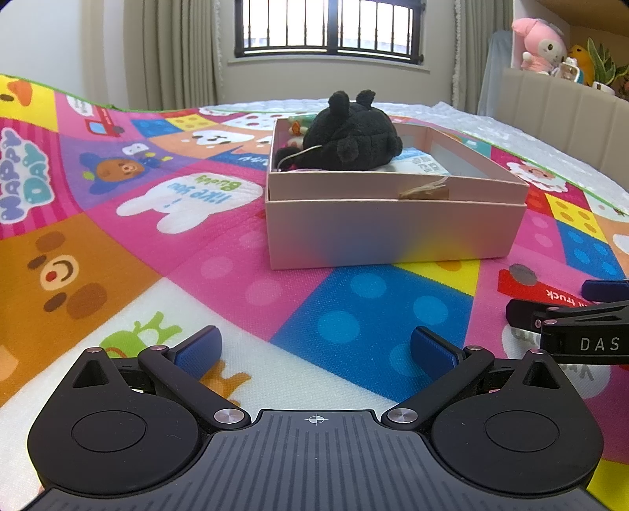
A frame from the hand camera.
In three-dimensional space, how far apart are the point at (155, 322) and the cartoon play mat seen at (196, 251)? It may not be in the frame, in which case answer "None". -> 6.8 centimeters
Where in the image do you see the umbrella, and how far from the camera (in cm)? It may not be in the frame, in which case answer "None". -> None
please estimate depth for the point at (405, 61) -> 165.1 centimeters
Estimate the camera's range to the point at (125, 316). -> 14.9 centimeters
